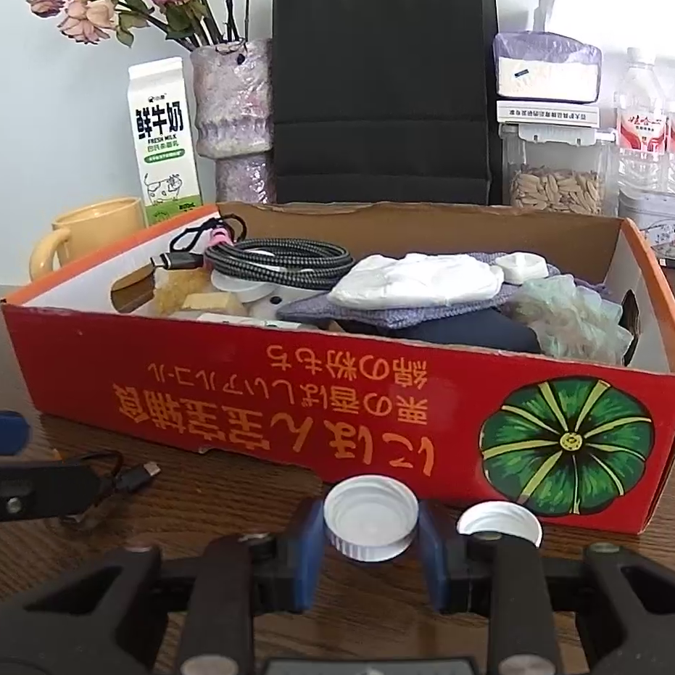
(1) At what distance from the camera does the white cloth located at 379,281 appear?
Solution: 0.221 m or so.
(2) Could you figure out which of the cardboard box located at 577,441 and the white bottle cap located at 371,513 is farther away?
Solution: It would be the cardboard box.
